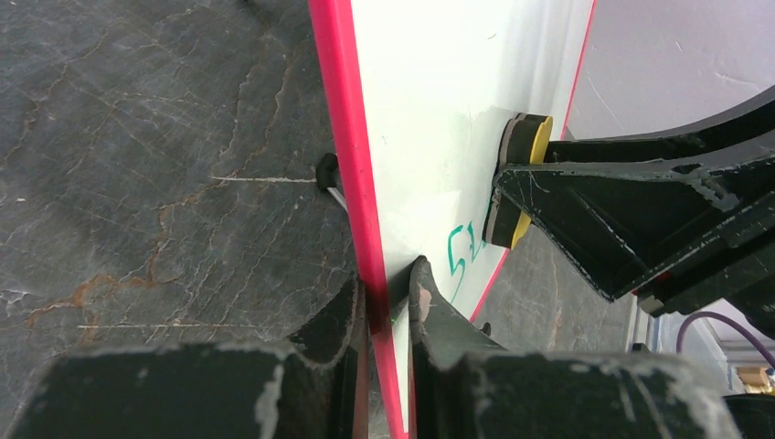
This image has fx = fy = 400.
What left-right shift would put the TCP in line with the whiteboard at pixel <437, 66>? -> 1.4 cm right
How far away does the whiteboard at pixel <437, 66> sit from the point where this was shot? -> roughly 11.1 cm
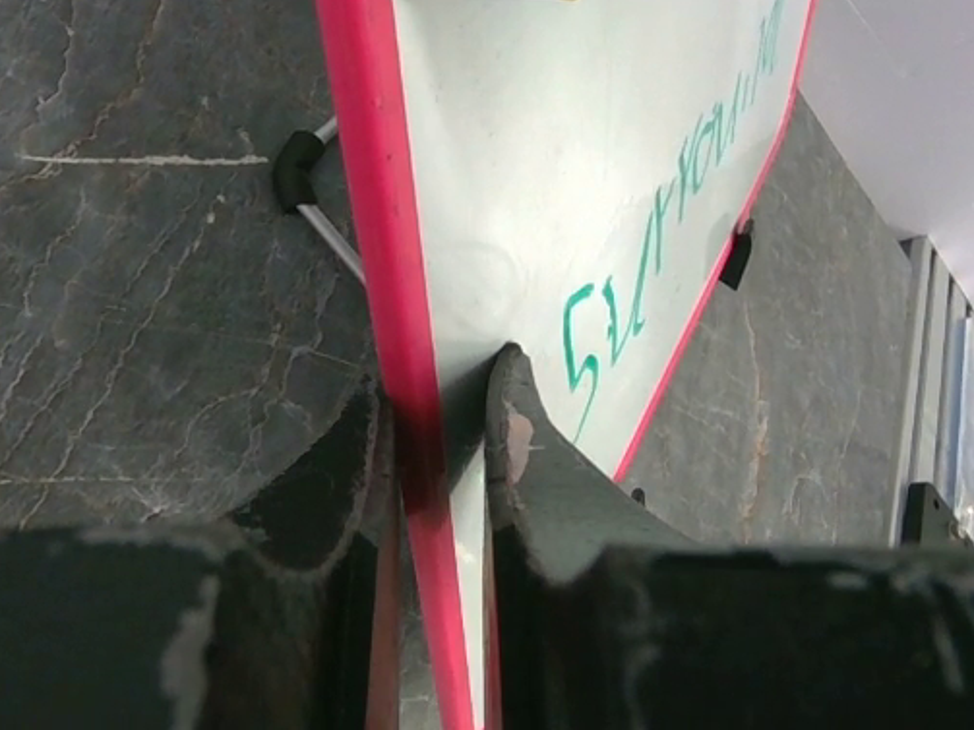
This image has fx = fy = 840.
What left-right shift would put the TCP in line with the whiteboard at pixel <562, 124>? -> 2.0 cm right
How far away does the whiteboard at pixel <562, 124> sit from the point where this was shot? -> roughly 13.9 cm
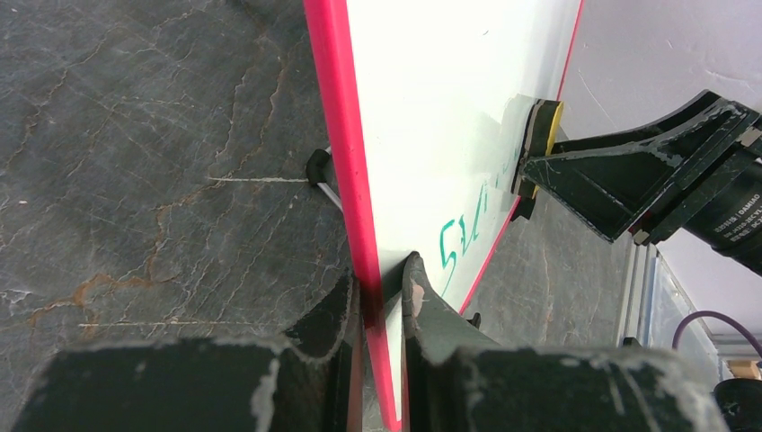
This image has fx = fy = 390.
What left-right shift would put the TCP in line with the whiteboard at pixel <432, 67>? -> 1.5 cm right
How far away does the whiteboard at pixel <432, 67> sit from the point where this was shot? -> roughly 11.4 cm
